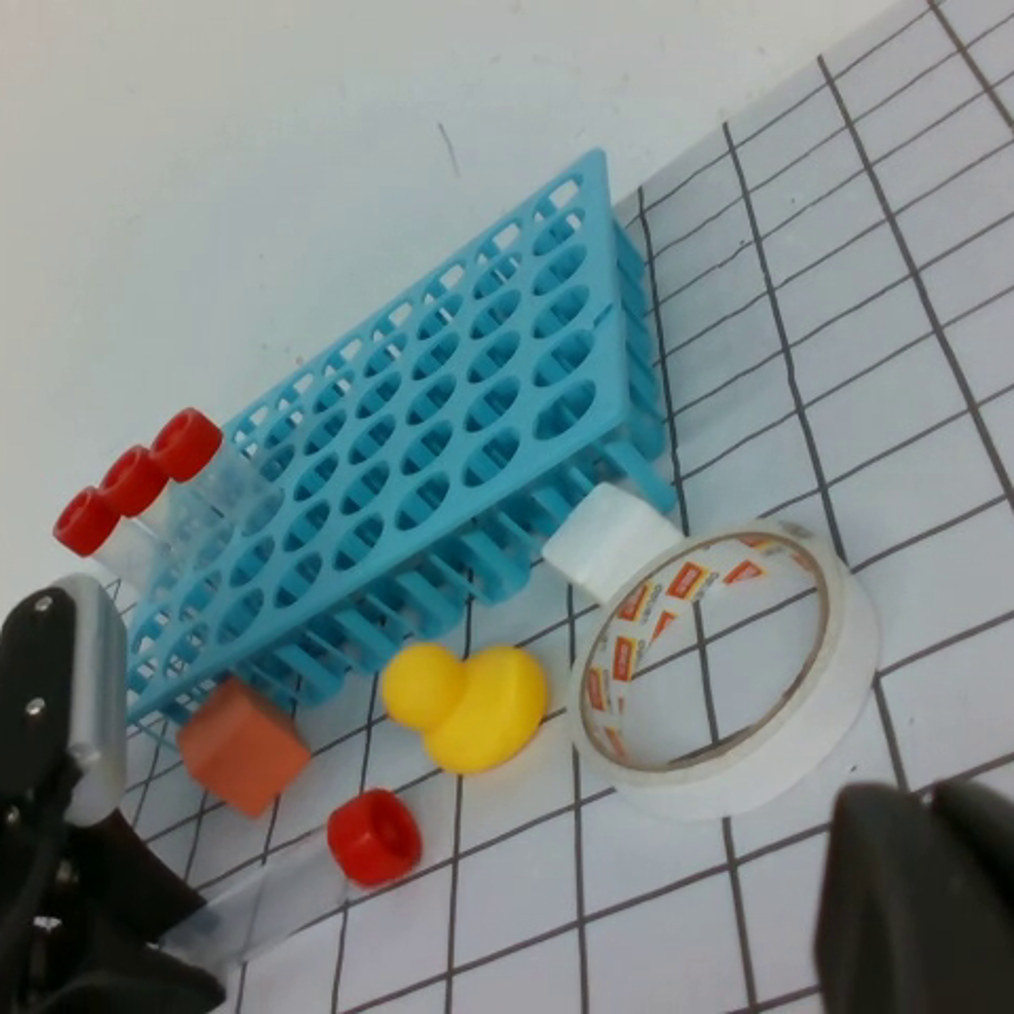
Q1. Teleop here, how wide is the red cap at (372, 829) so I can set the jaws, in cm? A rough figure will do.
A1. 3 cm.

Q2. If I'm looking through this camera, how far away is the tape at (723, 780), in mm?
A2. 326 mm.

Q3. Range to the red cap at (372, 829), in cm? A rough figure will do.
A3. 40 cm.

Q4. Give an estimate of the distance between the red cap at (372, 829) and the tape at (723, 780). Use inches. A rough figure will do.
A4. 5 in.

